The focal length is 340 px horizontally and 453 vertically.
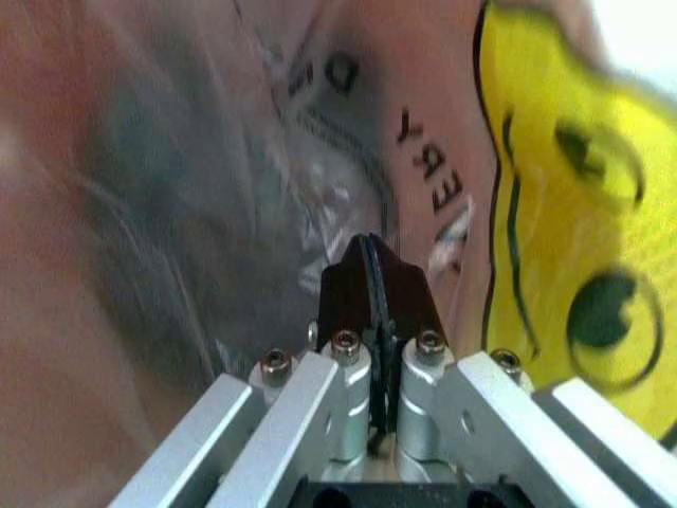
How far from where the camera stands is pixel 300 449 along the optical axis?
0.211ft

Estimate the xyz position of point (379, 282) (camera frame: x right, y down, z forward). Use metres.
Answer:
(0.014, 0.006, 0.115)

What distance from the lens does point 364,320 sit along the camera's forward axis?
10.1 centimetres

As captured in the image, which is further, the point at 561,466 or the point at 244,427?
the point at 244,427

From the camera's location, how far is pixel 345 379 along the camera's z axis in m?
0.086

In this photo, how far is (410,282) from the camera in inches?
4.60

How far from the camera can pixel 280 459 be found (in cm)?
6.0

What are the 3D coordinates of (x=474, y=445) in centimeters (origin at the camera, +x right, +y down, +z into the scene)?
(2.9, 2.9, 7.3)

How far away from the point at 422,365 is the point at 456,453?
0.017 meters

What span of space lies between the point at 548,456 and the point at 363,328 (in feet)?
0.167

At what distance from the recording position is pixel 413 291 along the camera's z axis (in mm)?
113

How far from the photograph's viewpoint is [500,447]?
65 millimetres

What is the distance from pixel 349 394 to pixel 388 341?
0.057 ft

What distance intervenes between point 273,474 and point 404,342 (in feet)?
0.160

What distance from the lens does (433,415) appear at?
8.8cm

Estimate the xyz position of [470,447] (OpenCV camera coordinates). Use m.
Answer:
(0.029, 0.031, 0.075)

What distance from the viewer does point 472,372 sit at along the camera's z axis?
7.4 centimetres
